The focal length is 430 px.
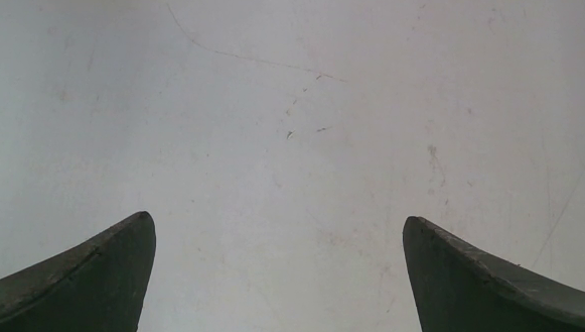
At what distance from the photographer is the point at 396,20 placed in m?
0.435

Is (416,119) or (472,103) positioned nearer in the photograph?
(416,119)

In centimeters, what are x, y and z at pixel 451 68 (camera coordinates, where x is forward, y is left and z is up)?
(45.7, -16.6, 10.2)

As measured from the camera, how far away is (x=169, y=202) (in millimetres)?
318

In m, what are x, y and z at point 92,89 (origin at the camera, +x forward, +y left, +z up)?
(0.307, 0.144, 0.055)

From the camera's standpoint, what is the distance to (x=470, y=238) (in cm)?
43.5

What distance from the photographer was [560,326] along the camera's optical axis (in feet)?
0.216

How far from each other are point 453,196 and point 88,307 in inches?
15.56

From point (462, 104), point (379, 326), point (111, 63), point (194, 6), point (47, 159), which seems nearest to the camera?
point (47, 159)

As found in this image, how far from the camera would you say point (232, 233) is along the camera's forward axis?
33.4cm

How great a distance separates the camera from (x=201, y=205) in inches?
12.90

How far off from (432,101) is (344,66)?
0.104 m

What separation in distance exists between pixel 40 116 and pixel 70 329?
0.807ft

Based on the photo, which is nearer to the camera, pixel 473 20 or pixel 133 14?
pixel 133 14

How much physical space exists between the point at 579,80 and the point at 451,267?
0.560 metres

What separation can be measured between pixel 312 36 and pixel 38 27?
217 millimetres

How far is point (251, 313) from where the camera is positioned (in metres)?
0.332

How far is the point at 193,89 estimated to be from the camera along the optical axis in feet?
1.108

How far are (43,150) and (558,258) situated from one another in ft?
1.701

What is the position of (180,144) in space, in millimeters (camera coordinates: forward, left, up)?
(327, 85, 16)

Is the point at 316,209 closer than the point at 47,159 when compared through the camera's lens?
No

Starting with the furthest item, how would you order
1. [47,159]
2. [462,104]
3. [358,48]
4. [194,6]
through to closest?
[462,104]
[358,48]
[194,6]
[47,159]

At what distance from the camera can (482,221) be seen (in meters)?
0.445
